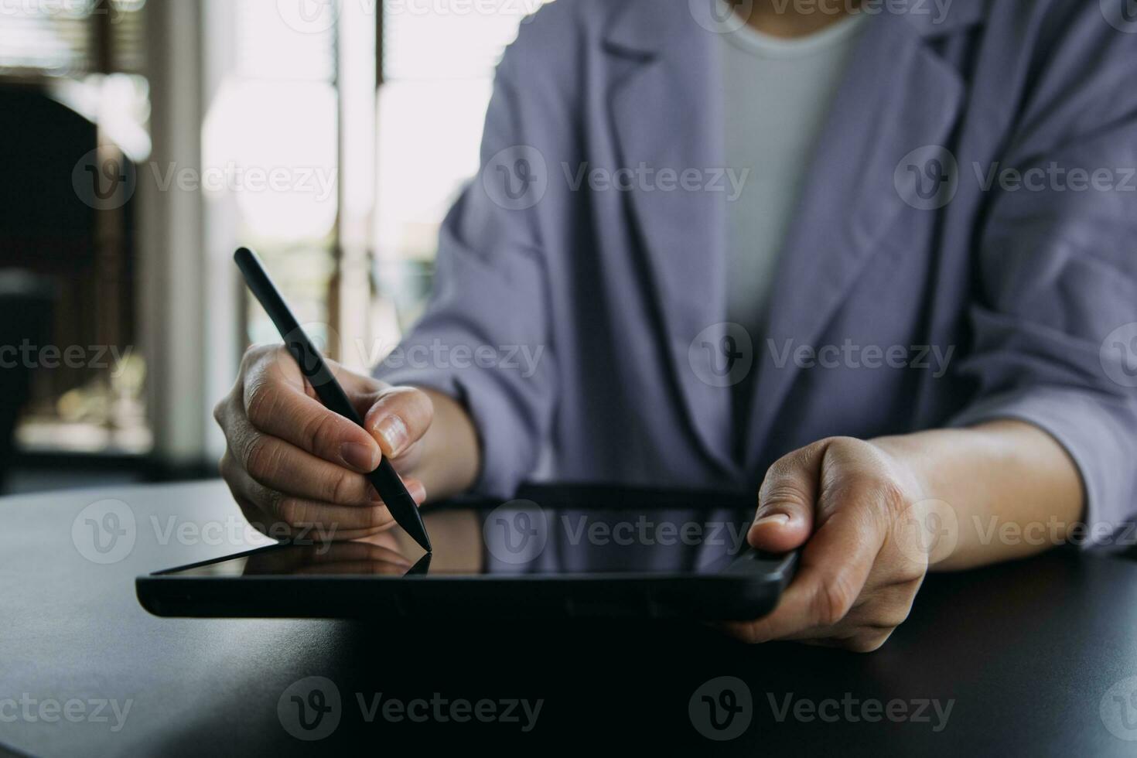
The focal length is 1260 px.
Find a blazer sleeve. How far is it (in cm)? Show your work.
Location: (490, 305)
Opposite edges: (483, 493), (507, 50)
Apparent span = sqrt((507 - 483)**2 + (493 - 50)**2) = 444 px
Physical span ~ 26.4 cm
Depth = focal length * physical span / apparent span = 1260 * 26.4 / 444 = 74.9 cm
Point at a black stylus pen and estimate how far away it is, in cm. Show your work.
Location: (329, 389)
Opposite edges: (237, 250), (428, 550)
Apparent span = sqrt((428 - 237)**2 + (550 - 250)**2) = 356 px
Physical span ~ 14.0 cm
Depth = focal length * physical span / apparent span = 1260 * 14.0 / 356 = 49.6 cm
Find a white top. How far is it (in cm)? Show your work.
Location: (773, 145)
Opposite edges: (737, 323), (793, 39)
Apparent span = sqrt((793 - 737)**2 + (323 - 39)**2) = 289 px
Physical span ~ 18.1 cm
Depth = focal length * physical span / apparent span = 1260 * 18.1 / 289 = 78.9 cm
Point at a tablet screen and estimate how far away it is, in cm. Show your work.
Location: (517, 545)
Opposite edges: (162, 573), (745, 532)
Apparent span = sqrt((745 - 162)**2 + (573 - 532)**2) = 584 px
Physical span ~ 22.9 cm
Depth = focal length * physical span / apparent span = 1260 * 22.9 / 584 = 49.4 cm
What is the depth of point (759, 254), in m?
0.784
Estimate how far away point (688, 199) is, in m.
0.763
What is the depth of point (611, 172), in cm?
79.5
